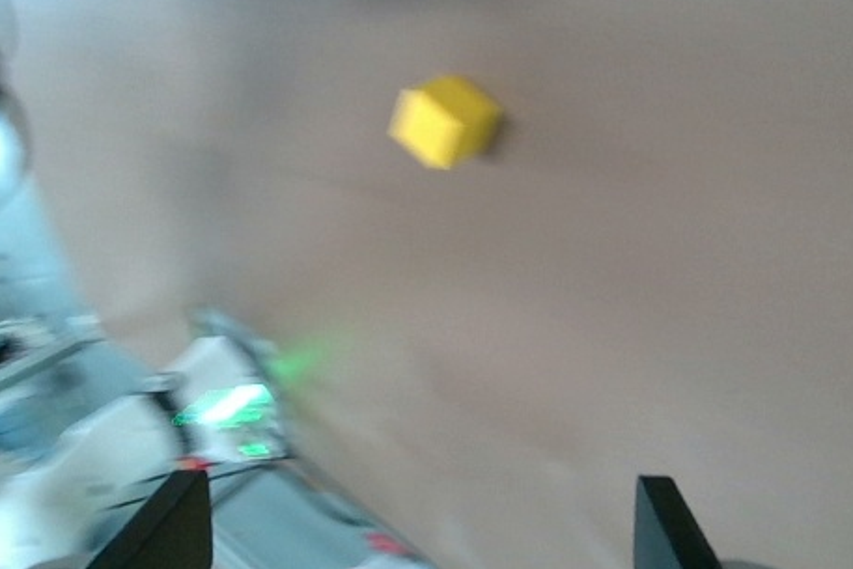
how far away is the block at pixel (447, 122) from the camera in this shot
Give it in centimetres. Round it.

54

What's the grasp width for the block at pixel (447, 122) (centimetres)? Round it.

8

